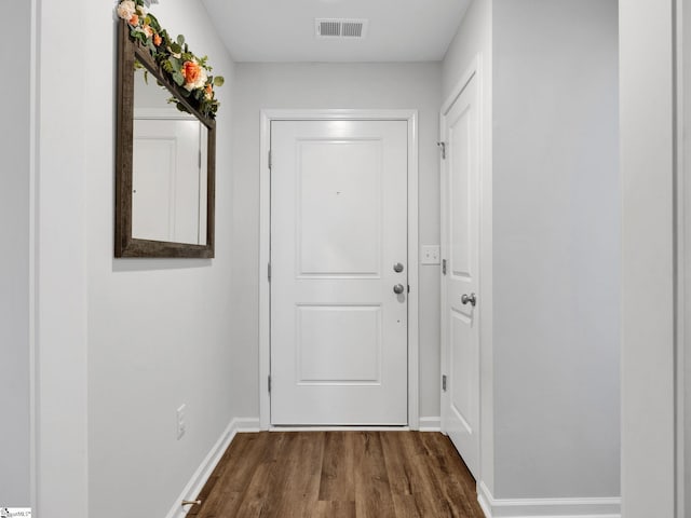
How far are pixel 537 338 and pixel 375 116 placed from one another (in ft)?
5.59

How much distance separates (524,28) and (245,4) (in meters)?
1.32

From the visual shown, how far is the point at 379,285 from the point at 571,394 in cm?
133

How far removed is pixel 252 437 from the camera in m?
2.93

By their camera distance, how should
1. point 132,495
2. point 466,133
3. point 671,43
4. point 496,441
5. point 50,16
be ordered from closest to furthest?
point 671,43 < point 50,16 < point 132,495 < point 496,441 < point 466,133

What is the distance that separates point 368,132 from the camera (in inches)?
120

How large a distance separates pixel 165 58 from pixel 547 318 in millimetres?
1806

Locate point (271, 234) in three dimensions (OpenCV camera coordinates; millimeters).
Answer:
(-463, -152, 3043)

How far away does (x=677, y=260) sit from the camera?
85 cm

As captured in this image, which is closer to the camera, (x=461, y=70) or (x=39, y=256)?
(x=39, y=256)

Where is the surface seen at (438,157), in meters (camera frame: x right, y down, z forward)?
(0.58, -0.64, 3.04)

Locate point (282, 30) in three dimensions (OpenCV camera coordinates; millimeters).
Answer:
(-342, -1237, 2635)

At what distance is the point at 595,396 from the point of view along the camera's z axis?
79.2 inches

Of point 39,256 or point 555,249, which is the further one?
point 555,249

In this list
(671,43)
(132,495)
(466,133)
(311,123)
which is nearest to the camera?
(671,43)

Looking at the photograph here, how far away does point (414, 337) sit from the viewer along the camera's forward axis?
303 centimetres

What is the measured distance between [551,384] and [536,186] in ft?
2.69

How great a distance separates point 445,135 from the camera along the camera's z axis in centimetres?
292

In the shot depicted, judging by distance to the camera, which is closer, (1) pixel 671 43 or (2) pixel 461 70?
(1) pixel 671 43

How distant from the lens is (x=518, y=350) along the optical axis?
1999 millimetres

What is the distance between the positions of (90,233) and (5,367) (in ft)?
1.26

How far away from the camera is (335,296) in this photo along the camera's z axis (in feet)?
10.0

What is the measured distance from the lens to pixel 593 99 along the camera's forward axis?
6.63 ft
